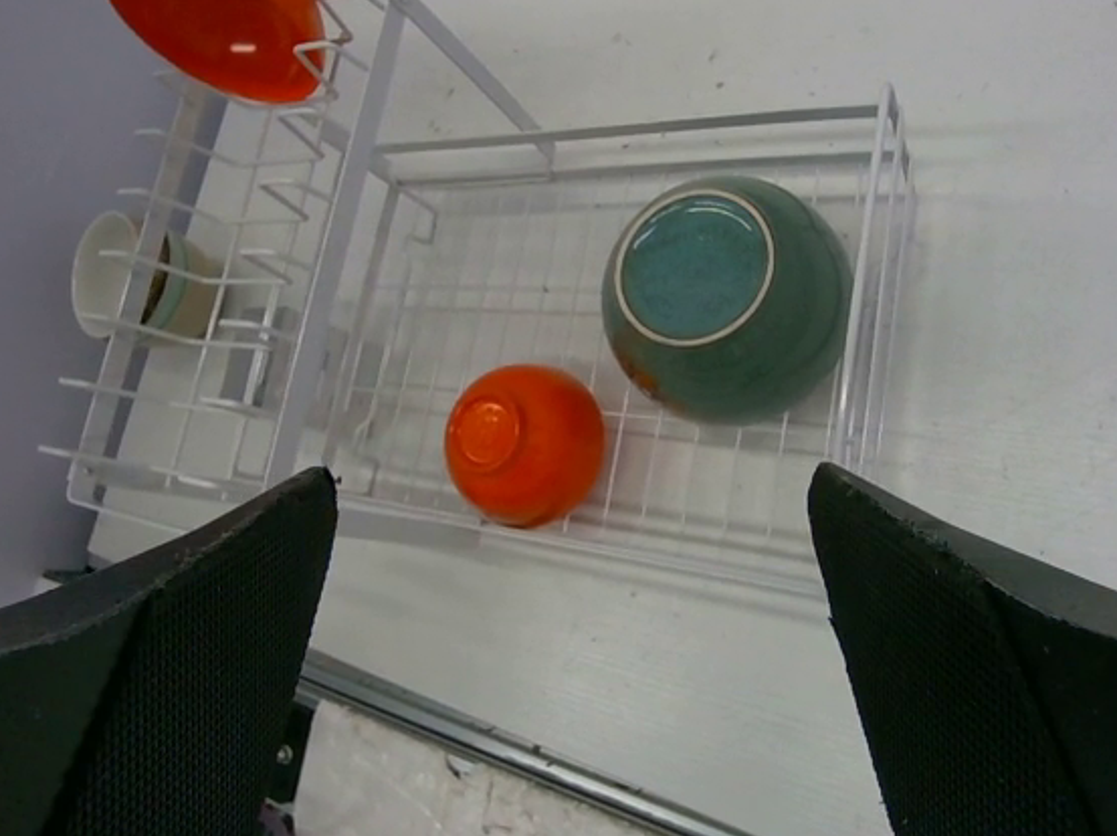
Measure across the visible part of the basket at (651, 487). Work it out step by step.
Physical size ≈ 44.7 cm
Opposite edges: (146, 218), (885, 395)
Apparent size = √((885 - 146)² + (395 - 218)²) = 760 px
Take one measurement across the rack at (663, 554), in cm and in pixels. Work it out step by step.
Physical size ≈ 44.8 cm
Opposite edges: (147, 217), (885, 394)
Apparent size = √((885 - 147)² + (394 - 217)²) = 759 px
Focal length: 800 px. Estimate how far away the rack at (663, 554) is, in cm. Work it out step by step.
Distance from the camera = focal length · physical size / apparent size = 800 · 44.8 / 759 = 47.2 cm
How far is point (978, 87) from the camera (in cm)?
49.9
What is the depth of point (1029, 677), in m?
0.077
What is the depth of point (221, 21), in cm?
42.4
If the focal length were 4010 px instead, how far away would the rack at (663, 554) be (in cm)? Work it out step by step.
Distance from the camera = focal length · physical size / apparent size = 4010 · 44.8 / 759 = 236.7 cm
